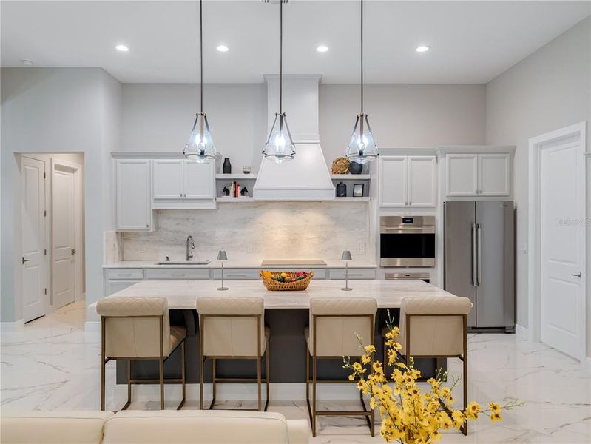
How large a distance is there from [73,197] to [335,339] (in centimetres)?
581

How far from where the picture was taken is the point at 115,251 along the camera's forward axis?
5.15 m

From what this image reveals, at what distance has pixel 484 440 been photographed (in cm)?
250

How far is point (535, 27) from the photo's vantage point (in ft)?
12.5

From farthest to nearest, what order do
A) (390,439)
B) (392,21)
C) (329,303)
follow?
(392,21) > (329,303) > (390,439)

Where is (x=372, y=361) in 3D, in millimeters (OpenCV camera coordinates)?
(526, 954, 2709)

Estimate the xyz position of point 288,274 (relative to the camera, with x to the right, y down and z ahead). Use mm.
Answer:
(-55, 433, 3244)

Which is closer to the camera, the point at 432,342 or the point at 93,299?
the point at 432,342

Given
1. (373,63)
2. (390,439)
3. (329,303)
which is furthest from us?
(373,63)

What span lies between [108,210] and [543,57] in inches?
209

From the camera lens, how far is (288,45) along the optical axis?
422 cm

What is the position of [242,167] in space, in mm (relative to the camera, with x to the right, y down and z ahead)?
(-736, -751, 5469)

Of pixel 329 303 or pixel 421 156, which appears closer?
pixel 329 303

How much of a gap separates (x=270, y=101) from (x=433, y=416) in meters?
4.66

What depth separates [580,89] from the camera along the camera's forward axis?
3697mm

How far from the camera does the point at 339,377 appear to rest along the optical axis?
3.07 metres

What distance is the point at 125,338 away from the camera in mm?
2654

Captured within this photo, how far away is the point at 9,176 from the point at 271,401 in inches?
169

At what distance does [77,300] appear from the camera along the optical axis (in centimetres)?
673

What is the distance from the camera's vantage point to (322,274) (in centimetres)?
485

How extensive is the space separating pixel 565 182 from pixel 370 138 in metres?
2.46

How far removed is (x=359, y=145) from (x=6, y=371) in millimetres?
3763
